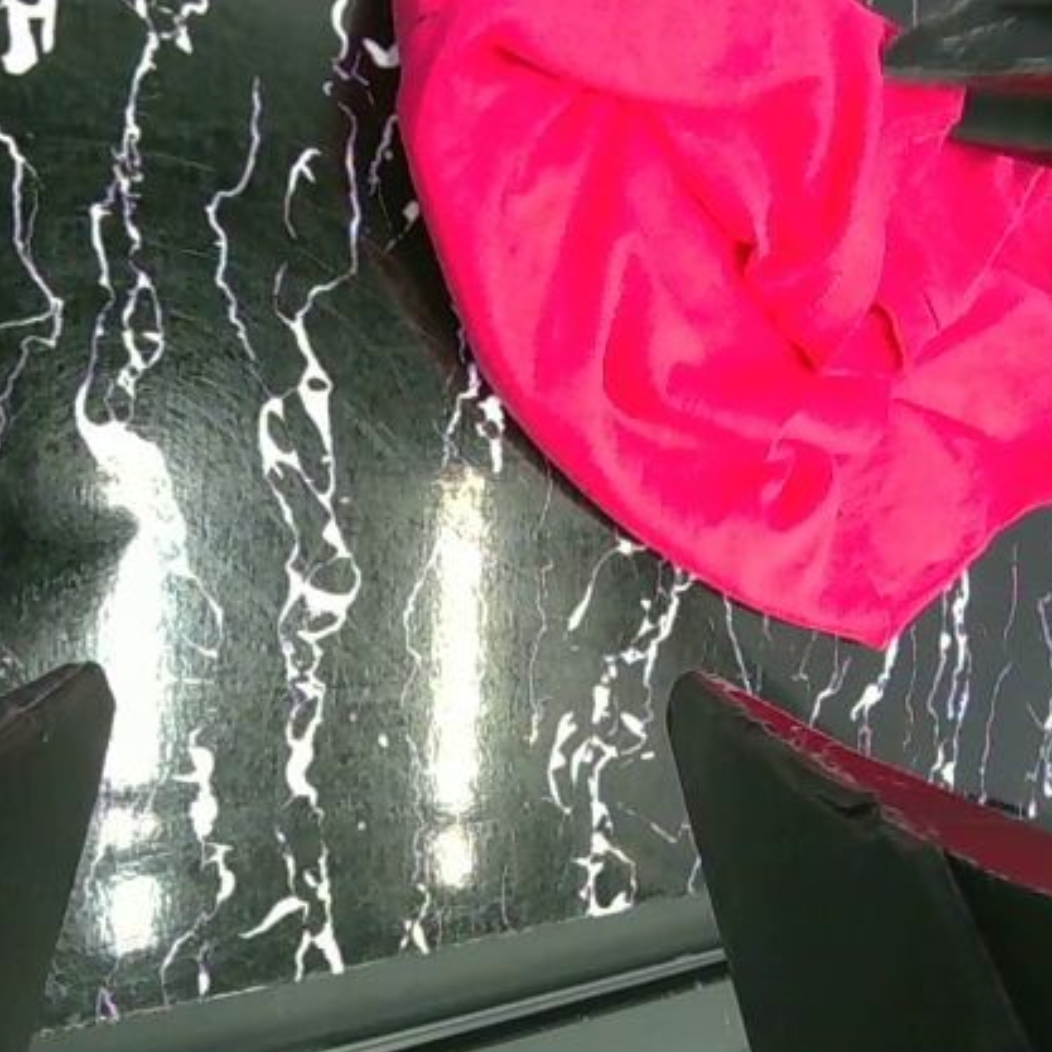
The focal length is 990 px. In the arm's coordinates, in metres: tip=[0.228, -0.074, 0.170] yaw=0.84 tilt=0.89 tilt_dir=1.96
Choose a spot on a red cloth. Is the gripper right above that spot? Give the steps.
Red cloth: at (811, 334)
Where the gripper would land: (136, 585)
Error right in the image ≈ 0.239 m
Error up in the image ≈ 0.088 m
Image right, in the arm's axes = (cos(yaw), sin(yaw)) = (cos(0.84), sin(0.84)) = (0.667, 0.745)
Image up, in the arm's axes = (-sin(yaw), cos(yaw)) = (-0.745, 0.667)
Move = error right × image right + error up × image up = 0.239 × (0.667, 0.745) + 0.088 × (-0.745, 0.667) = (0.094, 0.237) m
New position = tip + move = (0.228, -0.074) + (0.094, 0.237) = (0.322, 0.163) m
Length of the move = √(0.094² + 0.237²) = 0.255 m
Lined up (within 0.02 m)? 0.255 ≥ 0.02, so no
